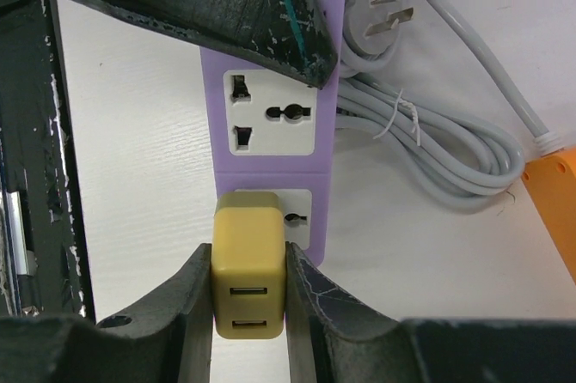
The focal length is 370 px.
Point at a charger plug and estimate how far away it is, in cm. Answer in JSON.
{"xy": [248, 258], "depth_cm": 12.4}
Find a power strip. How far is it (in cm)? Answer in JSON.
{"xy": [267, 112], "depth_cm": 13.3}
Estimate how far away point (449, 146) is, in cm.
23.2
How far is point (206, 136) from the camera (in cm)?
27.8
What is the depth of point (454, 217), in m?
0.24
